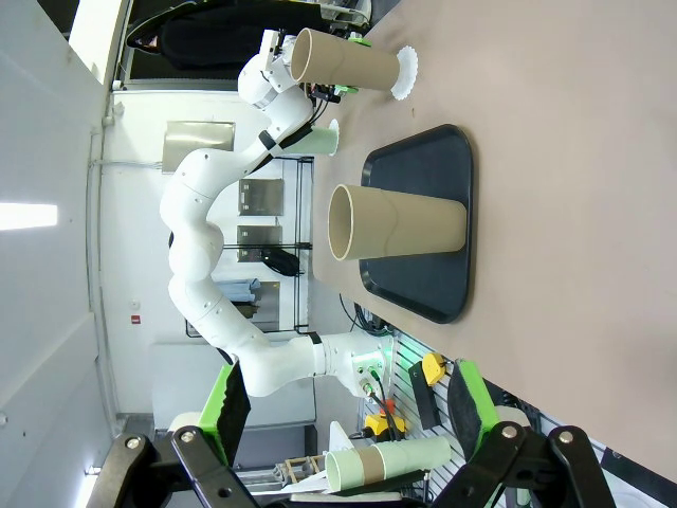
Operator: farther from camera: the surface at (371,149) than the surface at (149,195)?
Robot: no
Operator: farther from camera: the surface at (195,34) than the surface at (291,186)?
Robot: no
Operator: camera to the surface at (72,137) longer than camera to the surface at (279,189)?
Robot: no
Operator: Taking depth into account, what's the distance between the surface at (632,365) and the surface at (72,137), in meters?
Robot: roughly 3.92 m
